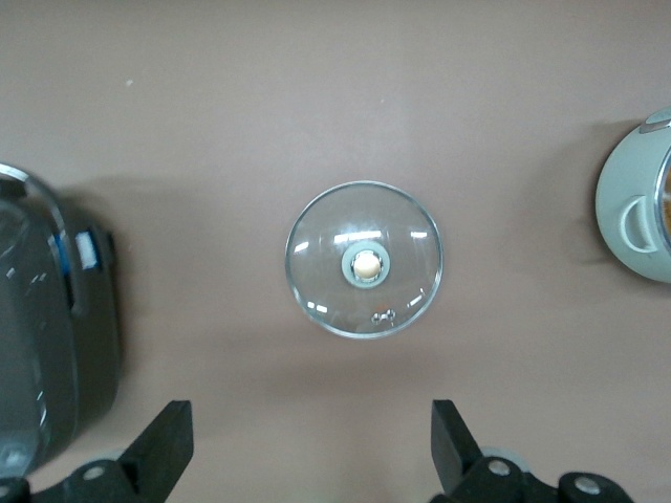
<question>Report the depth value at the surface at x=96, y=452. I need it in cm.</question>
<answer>65.3 cm</answer>
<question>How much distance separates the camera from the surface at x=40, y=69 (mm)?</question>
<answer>597 mm</answer>
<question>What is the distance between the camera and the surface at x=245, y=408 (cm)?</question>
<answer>64.5 cm</answer>
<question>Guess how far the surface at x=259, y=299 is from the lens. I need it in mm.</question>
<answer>629 mm</answer>
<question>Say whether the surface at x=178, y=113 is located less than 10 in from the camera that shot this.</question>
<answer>nope</answer>
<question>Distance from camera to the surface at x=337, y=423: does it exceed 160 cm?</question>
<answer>nope</answer>
